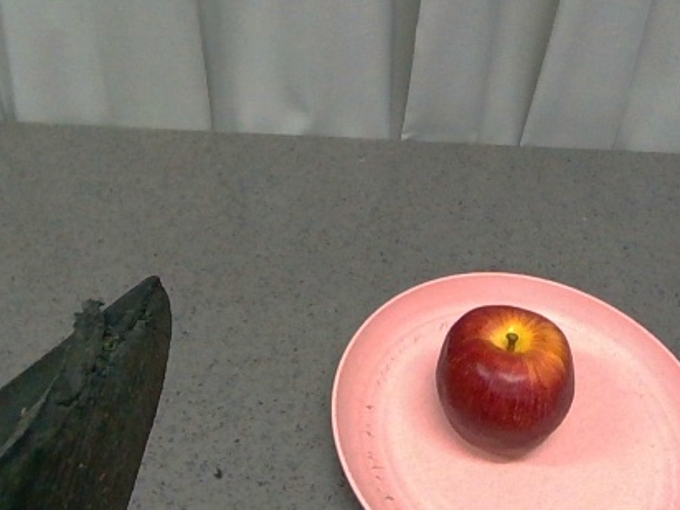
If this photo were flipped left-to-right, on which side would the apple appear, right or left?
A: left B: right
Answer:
A
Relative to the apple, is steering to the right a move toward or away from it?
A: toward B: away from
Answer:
A
